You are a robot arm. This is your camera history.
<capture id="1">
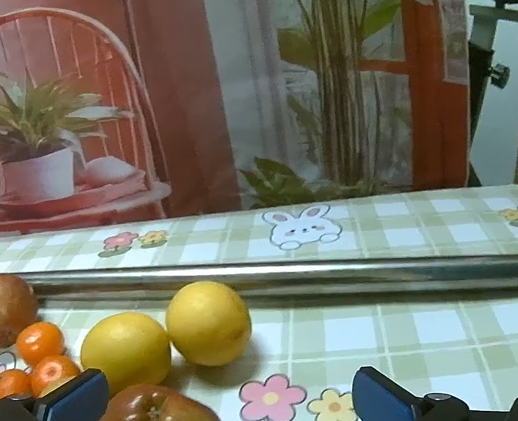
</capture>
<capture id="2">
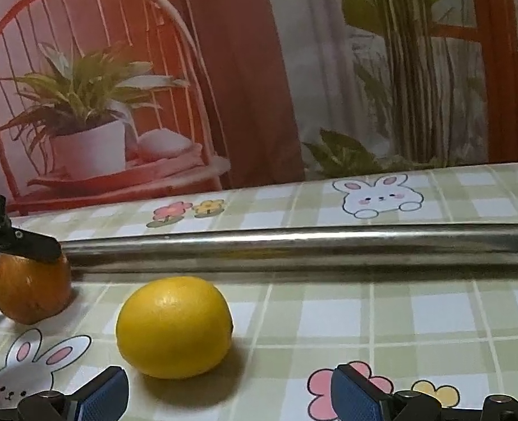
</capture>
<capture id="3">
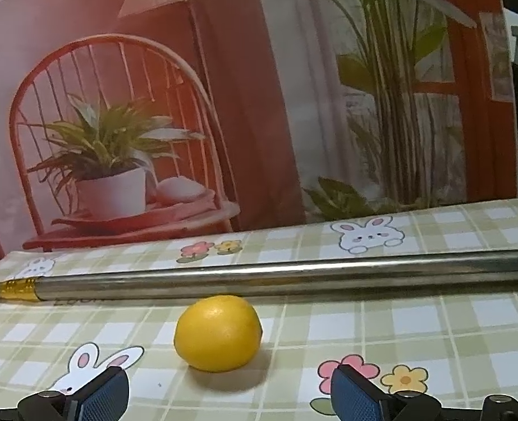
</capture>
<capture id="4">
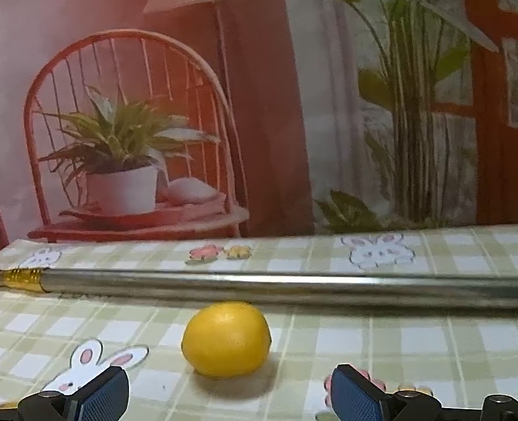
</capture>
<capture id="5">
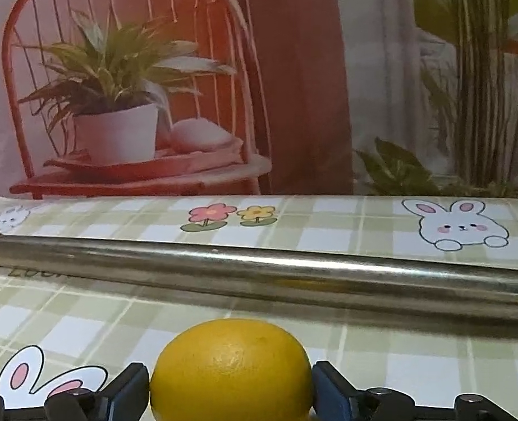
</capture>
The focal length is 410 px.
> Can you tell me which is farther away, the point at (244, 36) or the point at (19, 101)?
point at (19, 101)
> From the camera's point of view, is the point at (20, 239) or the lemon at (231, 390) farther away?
point at (20, 239)
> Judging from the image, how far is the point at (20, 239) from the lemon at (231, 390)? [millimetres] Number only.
261
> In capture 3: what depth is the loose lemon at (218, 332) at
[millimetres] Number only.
268
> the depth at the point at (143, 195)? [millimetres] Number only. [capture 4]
740
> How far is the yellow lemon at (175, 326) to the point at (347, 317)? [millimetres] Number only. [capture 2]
99
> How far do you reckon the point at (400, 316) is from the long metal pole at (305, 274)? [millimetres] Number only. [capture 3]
87
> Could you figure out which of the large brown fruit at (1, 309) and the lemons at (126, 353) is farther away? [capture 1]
large brown fruit
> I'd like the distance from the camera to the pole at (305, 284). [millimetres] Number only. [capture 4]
348
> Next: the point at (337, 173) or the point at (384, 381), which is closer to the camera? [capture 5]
point at (384, 381)
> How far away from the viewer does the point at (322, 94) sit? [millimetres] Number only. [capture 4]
638
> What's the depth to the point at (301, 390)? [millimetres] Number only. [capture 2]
190
